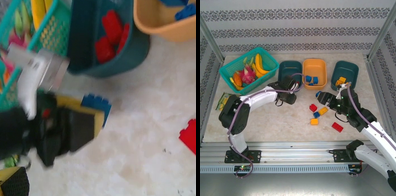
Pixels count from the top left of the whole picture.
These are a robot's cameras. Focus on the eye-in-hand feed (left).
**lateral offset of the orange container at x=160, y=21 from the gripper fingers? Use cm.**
7.4 to the right

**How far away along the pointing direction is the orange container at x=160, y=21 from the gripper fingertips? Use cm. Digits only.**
30.8

